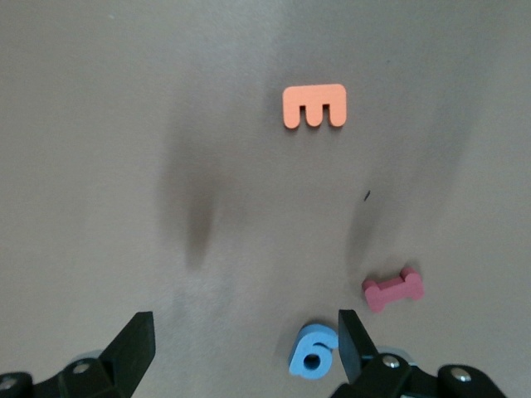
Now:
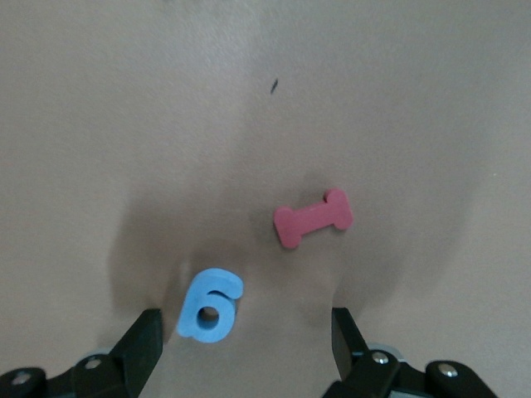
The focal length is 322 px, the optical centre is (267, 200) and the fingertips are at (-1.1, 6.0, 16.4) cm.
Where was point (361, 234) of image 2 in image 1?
[427, 302]
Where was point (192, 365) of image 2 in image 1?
[296, 394]
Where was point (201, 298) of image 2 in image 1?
[308, 348]
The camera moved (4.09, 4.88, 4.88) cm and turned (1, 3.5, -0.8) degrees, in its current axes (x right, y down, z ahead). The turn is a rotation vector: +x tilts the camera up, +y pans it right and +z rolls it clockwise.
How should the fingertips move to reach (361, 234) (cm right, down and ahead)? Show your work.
Match in image 1: (427, 302)
Lens distortion: small
Without the rotation = (427, 302) rotated by (-1, -3.5, 0.8) degrees = (403, 307)
Parallax in y = 307 - 234 = 73 px
Pixels from centre = 307 - 200 = 107 px
Depth = (focal length * move down - pixels from centre * move ahead) / parallax = (322 * 4.88 - 107 * 4.88) / 73 = (1571.36 - 522.16) / 73 = 1049.2 / 73 = 14.4 cm
Right of the camera = (x - centre x) * depth / focal length = (361 - 267) * 14.4 / 322 = 4.2 cm
Down from the camera = (y - centre y) * depth / focal length = (234 - 200) * 14.4 / 322 = 1.5 cm
Offset = (right, down, depth) - fingertips = (4.2, 1.5, 14.4) - (-1.1, 6.0, 16.4) = (5.3, -4.5, -2.0) cm
Would the fingertips close on that exact spot? no
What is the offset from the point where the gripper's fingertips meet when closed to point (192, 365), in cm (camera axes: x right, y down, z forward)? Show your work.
Match in image 1: (296, 394)
Lens distortion: small
Without the rotation = (296, 394) rotated by (-1, -3.5, 0.8) degrees = (274, 401)
Parallax in x = 274 - 192 = 82 px
Pixels from centre = 274 - 267 = 7 px
Depth = (focal length * move right - pixels from centre * move ahead) / parallax = (322 * 4.09 - 7 * 4.88) / 82 = (1316.98 - 34.16) / 82 = 1282.82 / 82 = 15.6 cm
Right of the camera = (x - centre x) * depth / focal length = (192 - 267) * 15.6 / 322 = -3.6 cm
Down from the camera = (y - centre y) * depth / focal length = (365 - 200) * 15.6 / 322 = 8.0 cm
Offset = (right, down, depth) - fingertips = (-3.6, 8.0, 15.6) - (-1.1, 6.0, 16.4) = (-2.5, 2.0, -0.8) cm
Would the fingertips close on that exact spot? no
